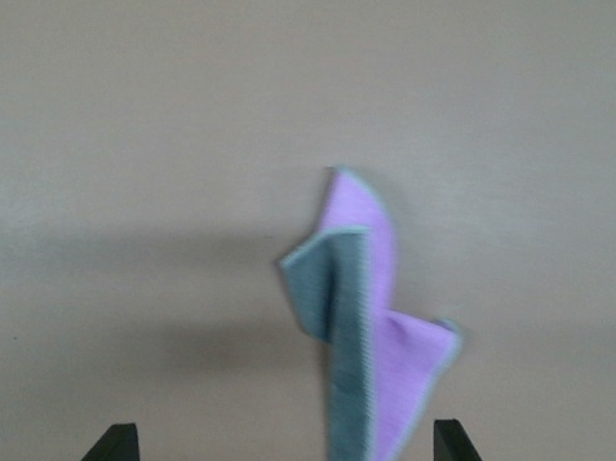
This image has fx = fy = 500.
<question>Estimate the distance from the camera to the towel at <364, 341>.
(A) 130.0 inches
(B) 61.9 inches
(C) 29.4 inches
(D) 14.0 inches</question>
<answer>(D) 14.0 inches</answer>
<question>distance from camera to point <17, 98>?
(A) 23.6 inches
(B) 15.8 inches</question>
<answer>(B) 15.8 inches</answer>
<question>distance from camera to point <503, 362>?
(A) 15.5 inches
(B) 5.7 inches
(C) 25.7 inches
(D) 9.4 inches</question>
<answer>(A) 15.5 inches</answer>
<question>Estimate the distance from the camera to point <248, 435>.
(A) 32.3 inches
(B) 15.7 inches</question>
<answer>(B) 15.7 inches</answer>
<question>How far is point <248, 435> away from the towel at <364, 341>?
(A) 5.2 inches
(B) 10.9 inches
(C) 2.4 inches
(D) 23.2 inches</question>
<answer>(A) 5.2 inches</answer>
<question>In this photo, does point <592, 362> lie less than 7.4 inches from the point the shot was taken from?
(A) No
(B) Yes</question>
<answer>(A) No</answer>
